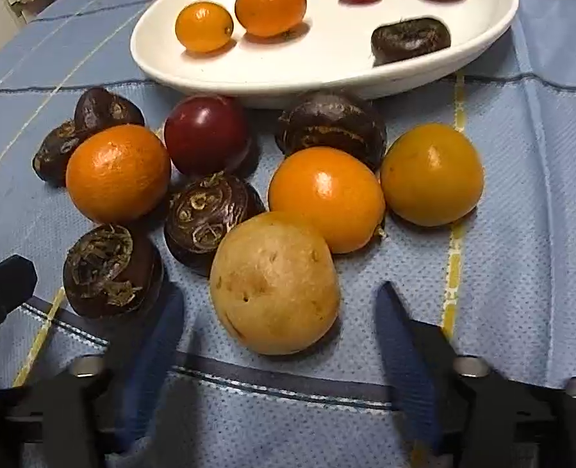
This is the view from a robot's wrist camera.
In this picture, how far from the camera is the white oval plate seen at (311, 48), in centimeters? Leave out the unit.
21.7
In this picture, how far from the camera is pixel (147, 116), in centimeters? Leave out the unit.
22.1
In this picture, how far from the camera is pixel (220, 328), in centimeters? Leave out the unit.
13.7
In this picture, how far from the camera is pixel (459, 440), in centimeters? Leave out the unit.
6.3
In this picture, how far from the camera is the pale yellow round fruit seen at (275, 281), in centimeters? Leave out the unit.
10.2
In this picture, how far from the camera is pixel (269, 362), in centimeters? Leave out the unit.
12.7
